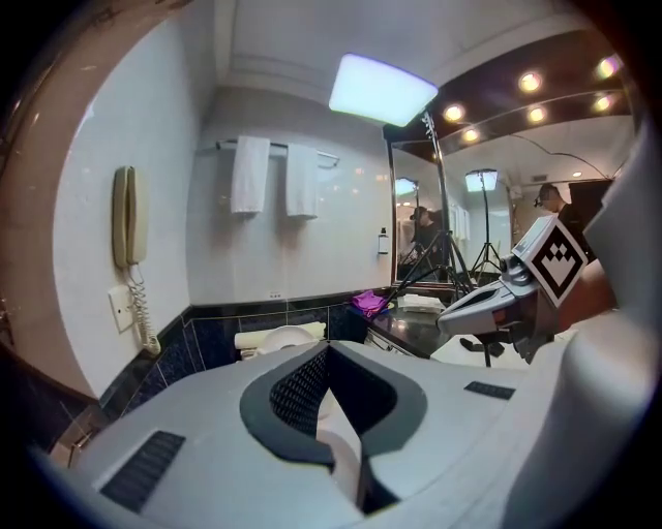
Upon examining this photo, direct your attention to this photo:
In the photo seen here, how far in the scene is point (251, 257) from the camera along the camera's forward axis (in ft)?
2.193

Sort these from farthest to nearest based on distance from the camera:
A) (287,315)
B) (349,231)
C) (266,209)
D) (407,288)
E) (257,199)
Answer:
(407,288) → (349,231) → (287,315) → (266,209) → (257,199)

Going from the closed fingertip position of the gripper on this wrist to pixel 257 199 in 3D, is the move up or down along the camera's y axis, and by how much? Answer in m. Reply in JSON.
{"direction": "up", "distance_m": 0.311}

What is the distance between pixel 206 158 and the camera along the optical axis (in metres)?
0.530

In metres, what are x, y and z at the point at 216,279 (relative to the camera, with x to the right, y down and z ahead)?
(-0.494, 0.071, 0.611)

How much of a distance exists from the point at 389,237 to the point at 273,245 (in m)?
0.731

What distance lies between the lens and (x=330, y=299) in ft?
2.785

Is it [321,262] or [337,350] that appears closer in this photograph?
[337,350]

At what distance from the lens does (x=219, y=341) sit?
2.050 feet

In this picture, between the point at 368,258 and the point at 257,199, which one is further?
the point at 368,258

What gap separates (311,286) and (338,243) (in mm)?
274

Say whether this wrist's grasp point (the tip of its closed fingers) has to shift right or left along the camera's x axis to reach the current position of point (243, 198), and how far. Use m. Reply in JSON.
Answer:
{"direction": "left", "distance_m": 0.340}

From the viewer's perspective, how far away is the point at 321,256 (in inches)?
31.82

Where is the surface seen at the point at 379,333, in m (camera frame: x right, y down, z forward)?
(0.235, 0.319, 0.661)

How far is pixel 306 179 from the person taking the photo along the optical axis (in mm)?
652

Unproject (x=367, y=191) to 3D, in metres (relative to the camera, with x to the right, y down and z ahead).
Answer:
(0.247, -0.446, 0.901)

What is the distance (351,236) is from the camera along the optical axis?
2.859ft

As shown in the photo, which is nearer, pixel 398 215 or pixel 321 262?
pixel 321 262

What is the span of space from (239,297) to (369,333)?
0.646 metres

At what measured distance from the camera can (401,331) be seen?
60.5cm

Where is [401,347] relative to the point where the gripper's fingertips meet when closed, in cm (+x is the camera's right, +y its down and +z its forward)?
(28.3, 27.8, 42.8)

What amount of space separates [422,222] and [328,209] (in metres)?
0.787

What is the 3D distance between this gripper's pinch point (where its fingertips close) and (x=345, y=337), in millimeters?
909

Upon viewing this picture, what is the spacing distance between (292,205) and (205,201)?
394 millimetres

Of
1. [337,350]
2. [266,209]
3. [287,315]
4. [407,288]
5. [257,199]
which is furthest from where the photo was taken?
[407,288]

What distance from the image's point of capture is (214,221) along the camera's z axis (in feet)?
1.921

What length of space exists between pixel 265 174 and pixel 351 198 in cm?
48.1
